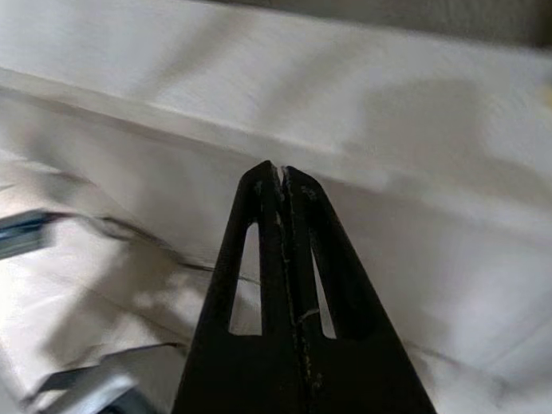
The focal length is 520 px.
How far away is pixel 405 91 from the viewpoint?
34.4cm

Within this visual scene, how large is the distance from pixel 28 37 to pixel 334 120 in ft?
0.94

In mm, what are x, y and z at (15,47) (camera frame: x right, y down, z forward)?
(-231, -141, 431)

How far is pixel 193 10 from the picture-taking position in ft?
1.35

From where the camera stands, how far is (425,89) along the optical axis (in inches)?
13.44

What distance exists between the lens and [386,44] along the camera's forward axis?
36.1 centimetres

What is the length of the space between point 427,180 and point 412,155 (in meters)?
0.02

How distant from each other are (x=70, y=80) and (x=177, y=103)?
0.328 feet

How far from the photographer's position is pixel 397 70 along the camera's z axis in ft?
1.15

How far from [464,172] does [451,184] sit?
1.1 centimetres

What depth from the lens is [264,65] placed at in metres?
0.38

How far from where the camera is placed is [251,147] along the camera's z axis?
0.37 m

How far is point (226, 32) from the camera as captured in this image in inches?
15.62

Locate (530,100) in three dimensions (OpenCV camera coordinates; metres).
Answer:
(0.154, -0.065, 0.324)

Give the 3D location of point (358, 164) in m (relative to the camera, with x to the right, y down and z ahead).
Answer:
(0.052, -0.027, 0.334)

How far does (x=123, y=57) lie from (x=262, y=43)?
4.61 inches

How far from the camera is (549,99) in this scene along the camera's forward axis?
1.058 feet
